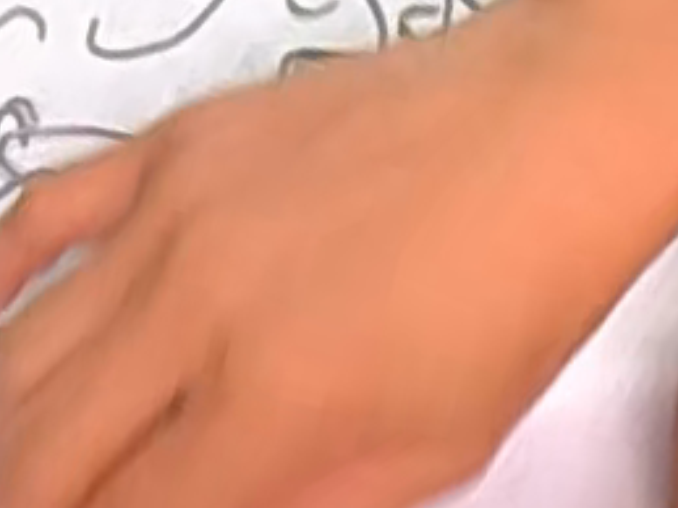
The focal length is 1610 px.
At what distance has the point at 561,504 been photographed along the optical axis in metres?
0.329

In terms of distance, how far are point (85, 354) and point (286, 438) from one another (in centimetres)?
3.8

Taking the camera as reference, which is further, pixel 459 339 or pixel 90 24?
pixel 90 24

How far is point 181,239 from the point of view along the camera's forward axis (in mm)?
260

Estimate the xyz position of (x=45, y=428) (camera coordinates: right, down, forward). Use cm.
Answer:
(-5.0, 3.0, 27.0)

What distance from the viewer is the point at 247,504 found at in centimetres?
25.8

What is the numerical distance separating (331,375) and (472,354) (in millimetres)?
23

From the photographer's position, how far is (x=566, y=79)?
26.0 centimetres

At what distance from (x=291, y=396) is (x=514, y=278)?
0.131 ft

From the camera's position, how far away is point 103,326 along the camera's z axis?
0.867 ft

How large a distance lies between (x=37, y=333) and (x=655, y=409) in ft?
0.435

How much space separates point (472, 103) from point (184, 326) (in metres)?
0.058

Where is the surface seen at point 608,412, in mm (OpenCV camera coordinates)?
(54, 32, 335)

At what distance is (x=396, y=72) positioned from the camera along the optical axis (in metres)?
0.268

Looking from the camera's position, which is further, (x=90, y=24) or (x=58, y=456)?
(x=90, y=24)

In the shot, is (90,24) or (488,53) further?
(90,24)

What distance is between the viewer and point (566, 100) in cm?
25.9

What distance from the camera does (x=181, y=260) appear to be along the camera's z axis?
0.851ft

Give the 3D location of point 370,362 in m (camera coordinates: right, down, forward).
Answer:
(0.005, 0.017, 0.255)

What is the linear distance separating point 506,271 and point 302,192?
0.034m

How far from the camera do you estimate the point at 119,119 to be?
35.2cm
